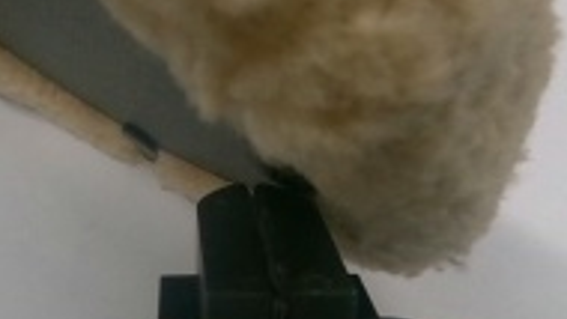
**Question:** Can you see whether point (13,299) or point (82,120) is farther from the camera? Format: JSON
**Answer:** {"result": "point (82,120)"}

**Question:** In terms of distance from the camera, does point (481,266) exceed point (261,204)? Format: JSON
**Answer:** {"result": true}

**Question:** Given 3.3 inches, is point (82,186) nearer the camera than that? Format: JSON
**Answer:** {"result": false}

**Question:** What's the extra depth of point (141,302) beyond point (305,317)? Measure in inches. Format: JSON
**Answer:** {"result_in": 2.8}

